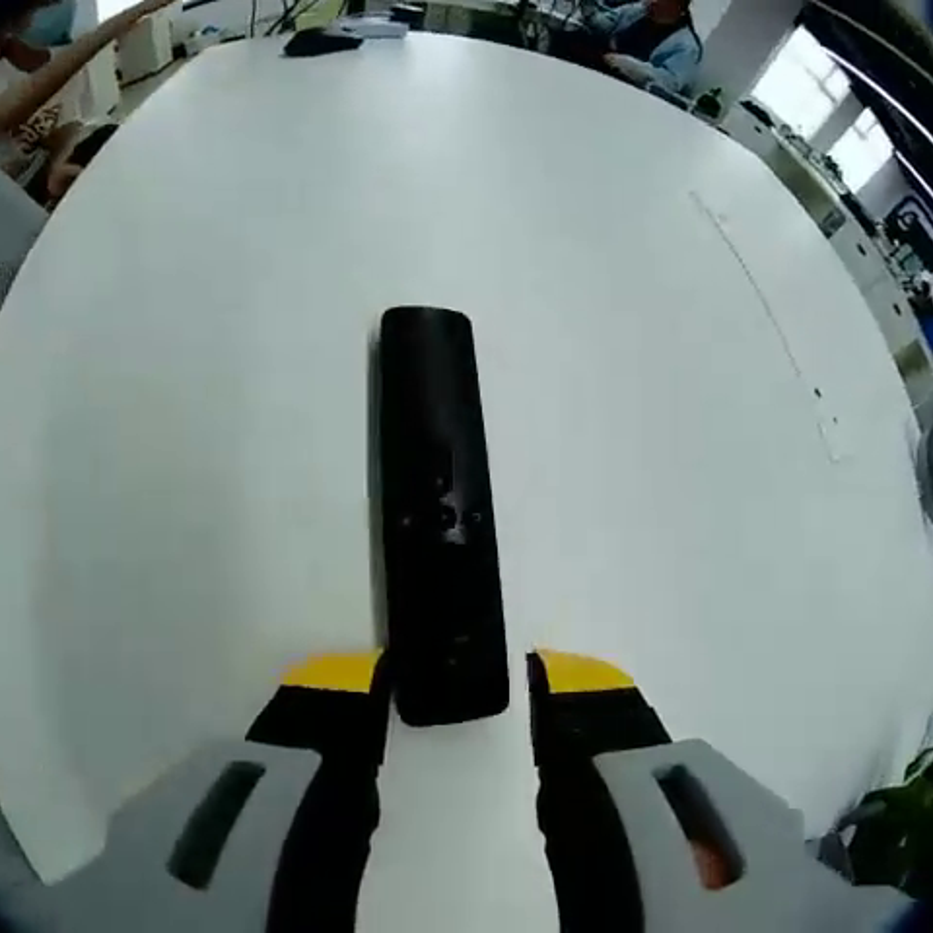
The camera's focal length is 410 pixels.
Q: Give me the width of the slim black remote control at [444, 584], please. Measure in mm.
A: about 36 mm
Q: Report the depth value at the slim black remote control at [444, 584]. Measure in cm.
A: about 12.6 cm
